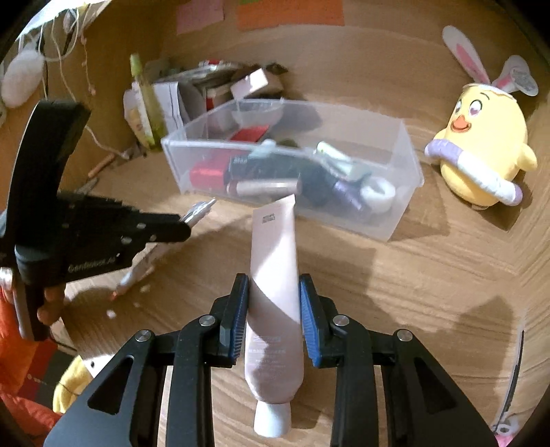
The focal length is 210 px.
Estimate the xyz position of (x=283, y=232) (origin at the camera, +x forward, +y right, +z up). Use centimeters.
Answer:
(12.9, 0.7, -0.3)

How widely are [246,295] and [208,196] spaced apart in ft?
0.57

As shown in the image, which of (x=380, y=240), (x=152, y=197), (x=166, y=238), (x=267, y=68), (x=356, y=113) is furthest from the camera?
(x=267, y=68)

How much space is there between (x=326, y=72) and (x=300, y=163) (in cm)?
27.3

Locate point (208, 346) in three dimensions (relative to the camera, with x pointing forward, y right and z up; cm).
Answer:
(6.5, -2.2, -4.2)

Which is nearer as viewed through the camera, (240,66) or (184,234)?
(184,234)

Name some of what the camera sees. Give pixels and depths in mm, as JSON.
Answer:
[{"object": "pale pink tube", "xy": [275, 275], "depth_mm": 112}, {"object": "bin", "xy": [406, 192], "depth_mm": 134}]

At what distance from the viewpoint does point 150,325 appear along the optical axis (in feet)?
0.46

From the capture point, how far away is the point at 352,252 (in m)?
0.18

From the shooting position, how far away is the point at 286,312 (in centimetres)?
9.8

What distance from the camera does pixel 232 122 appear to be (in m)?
0.30

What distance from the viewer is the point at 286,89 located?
1.146 feet

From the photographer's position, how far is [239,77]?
291 mm

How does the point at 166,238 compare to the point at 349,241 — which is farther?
the point at 349,241

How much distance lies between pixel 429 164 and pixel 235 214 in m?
0.32

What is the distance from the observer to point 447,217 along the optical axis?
0.633 ft

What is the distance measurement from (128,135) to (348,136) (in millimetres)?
503

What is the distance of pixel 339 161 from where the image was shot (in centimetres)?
14.3
